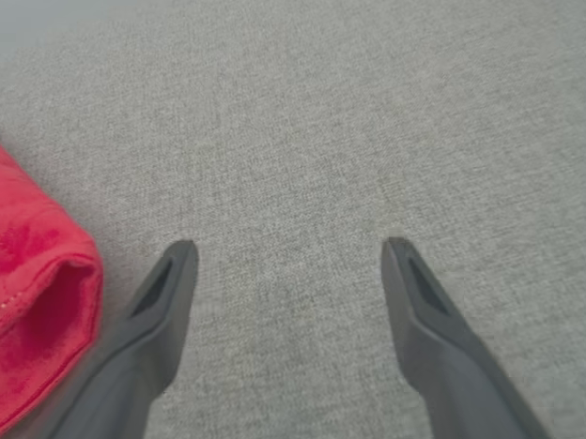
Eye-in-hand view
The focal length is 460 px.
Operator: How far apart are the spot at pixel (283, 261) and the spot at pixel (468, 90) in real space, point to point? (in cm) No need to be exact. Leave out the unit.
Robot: 8
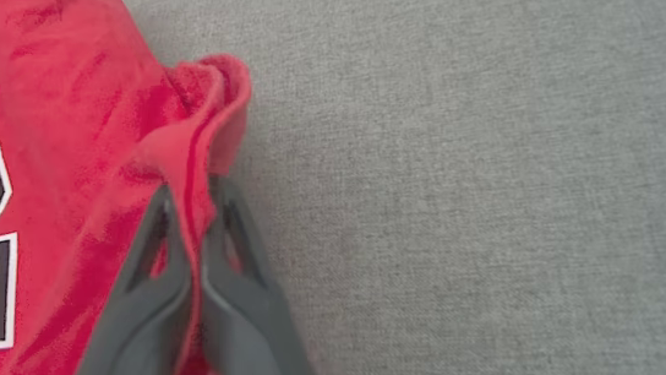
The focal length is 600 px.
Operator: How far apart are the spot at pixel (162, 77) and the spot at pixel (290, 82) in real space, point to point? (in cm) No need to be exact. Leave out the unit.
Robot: 5
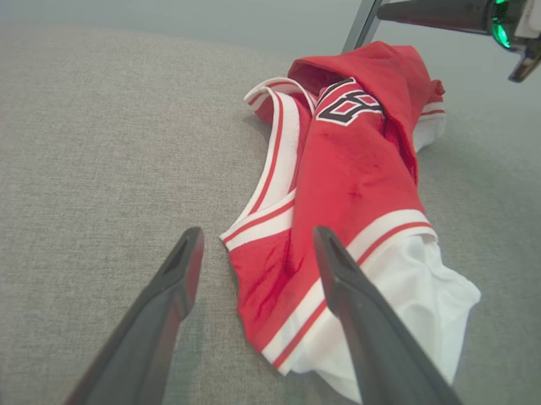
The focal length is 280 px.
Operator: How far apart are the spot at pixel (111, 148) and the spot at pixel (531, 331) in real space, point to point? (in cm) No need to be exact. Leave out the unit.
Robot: 32
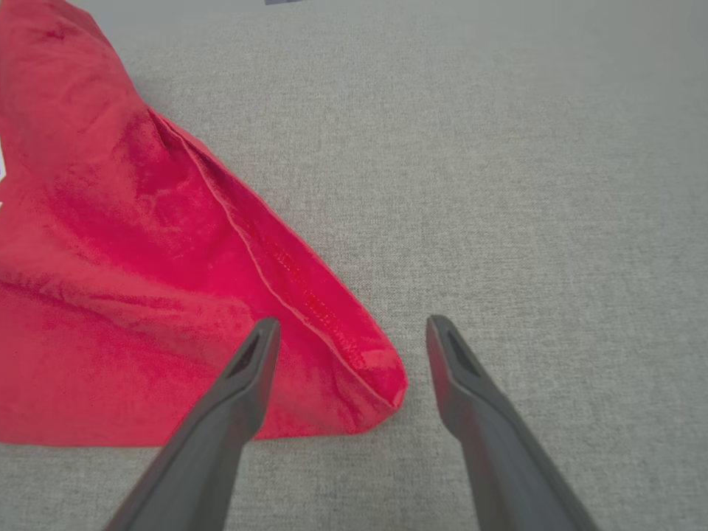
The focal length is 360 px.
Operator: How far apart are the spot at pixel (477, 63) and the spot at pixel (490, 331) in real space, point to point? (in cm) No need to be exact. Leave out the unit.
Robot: 17
